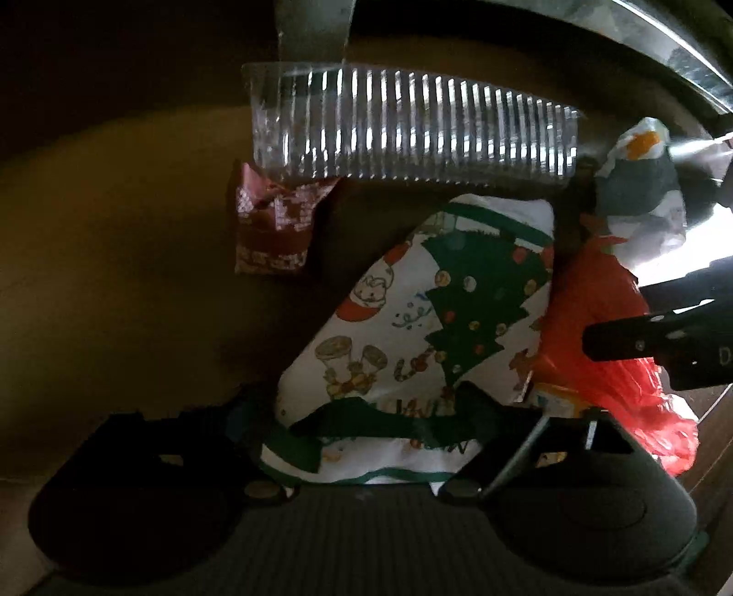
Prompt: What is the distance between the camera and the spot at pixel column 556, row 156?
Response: 14.2 centimetres

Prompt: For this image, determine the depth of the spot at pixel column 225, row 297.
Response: 15.2 centimetres

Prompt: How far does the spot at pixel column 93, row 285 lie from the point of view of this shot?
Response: 14.2 centimetres

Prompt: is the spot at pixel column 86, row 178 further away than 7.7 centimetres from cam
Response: yes

